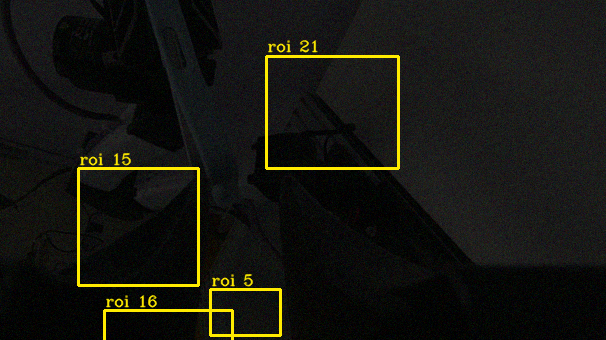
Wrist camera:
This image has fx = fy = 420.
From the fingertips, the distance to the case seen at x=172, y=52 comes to 56 mm.
